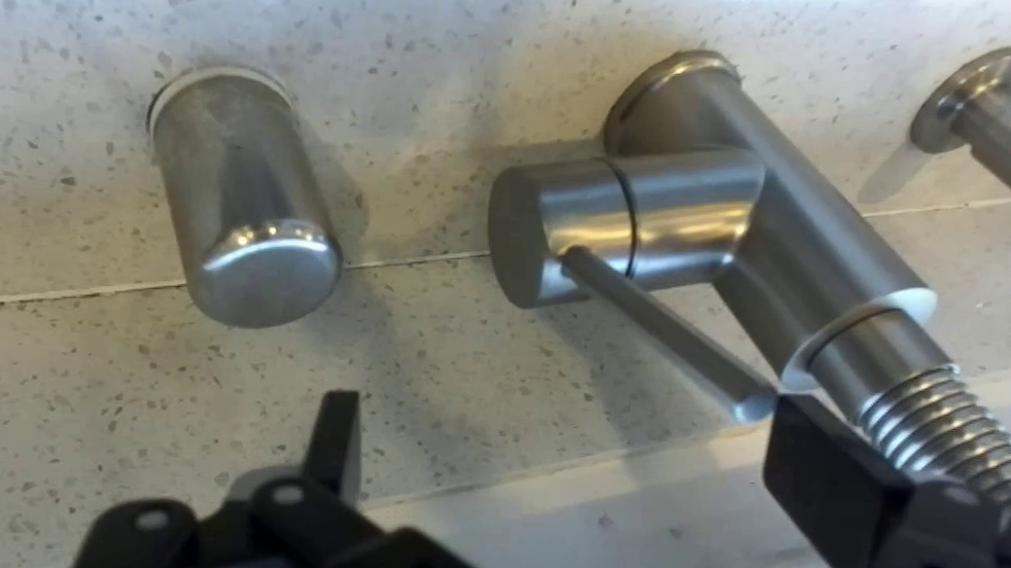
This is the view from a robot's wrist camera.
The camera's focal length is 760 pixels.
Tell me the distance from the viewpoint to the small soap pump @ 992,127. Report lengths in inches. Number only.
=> 12.9
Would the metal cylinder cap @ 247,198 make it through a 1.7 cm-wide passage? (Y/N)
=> N
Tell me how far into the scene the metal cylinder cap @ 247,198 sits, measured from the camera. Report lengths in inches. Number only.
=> 7.7
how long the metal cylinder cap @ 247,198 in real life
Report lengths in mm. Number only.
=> 79
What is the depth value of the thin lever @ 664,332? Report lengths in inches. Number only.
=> 7.3
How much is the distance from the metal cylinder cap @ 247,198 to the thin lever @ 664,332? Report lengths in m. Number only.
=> 0.111
